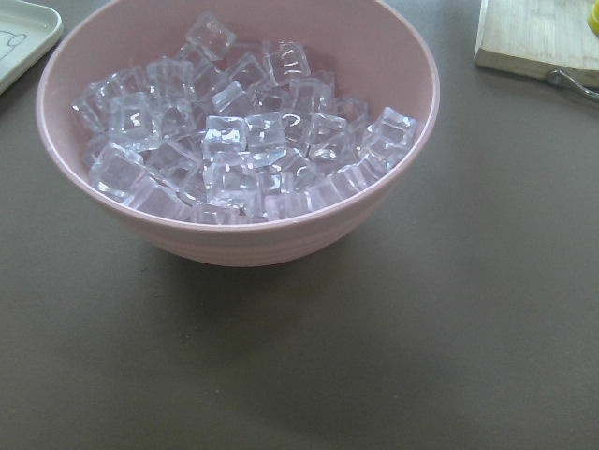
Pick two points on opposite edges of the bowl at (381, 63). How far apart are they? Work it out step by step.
Physical size ≈ 17.4 cm
Opposite edges: (40, 133), (430, 133)
Size in pixels = 430 − 40 = 390 px
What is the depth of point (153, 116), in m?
0.249
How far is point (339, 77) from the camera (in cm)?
28.8
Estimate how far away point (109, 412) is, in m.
0.224
